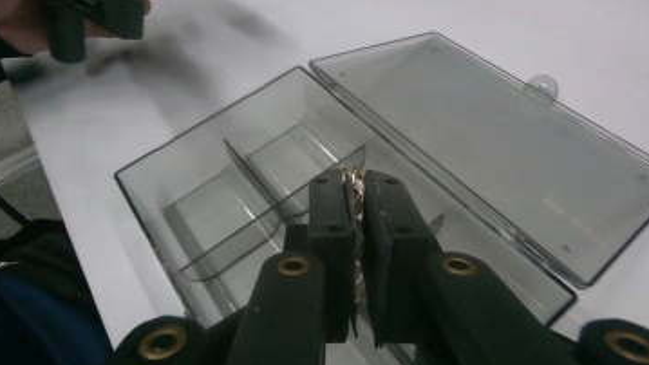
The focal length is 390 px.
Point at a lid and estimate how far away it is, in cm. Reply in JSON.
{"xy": [561, 187], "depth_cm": 22.0}
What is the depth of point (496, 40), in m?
0.29
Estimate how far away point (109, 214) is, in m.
0.24
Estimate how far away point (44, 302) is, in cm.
24.2
